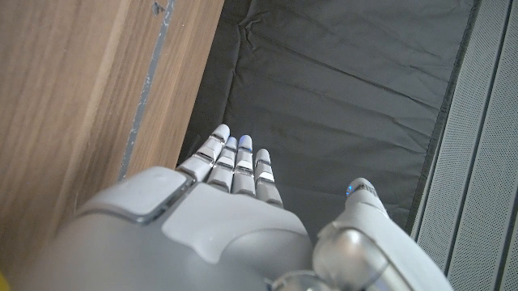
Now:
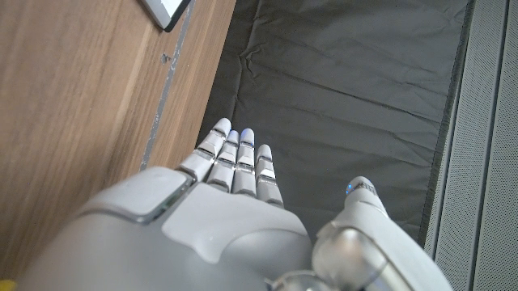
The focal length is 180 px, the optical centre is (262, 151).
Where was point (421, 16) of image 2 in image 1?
out of view
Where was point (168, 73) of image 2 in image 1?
[161, 28]
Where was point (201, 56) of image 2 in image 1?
[197, 17]
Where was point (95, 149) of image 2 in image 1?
[74, 104]
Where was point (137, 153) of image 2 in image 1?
[125, 118]
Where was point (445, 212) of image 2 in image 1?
[431, 198]
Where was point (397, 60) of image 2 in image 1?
[403, 41]
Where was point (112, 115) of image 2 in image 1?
[93, 66]
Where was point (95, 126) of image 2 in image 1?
[72, 74]
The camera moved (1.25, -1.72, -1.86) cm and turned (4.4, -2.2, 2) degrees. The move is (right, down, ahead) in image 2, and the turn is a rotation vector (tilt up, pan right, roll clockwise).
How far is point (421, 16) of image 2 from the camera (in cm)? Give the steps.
In image 1: out of view, so can't triangulate
Depth ≈ 65.2 cm
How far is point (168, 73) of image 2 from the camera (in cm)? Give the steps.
In image 1: (161, 28)
Lens distortion: small, but non-square pixels can throw off triangulation
Depth ≈ 27.2 cm
